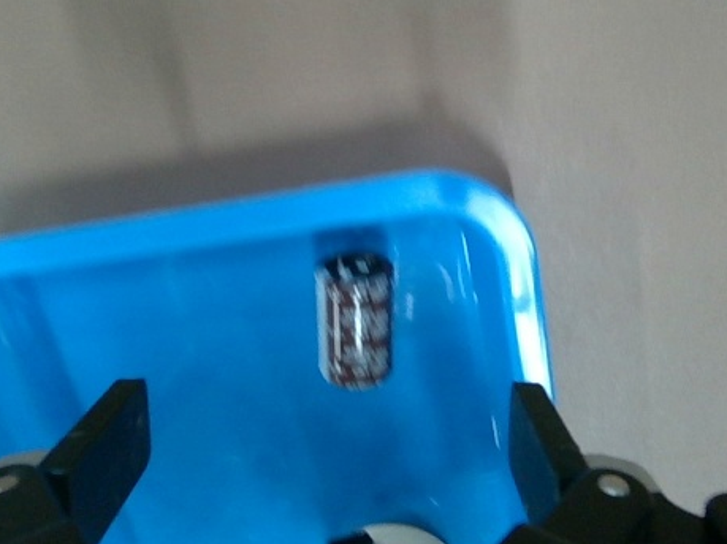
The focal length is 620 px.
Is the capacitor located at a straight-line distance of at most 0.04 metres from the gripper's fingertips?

No

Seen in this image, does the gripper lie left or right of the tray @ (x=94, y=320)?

Right

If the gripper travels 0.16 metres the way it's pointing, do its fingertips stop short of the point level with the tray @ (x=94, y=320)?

No

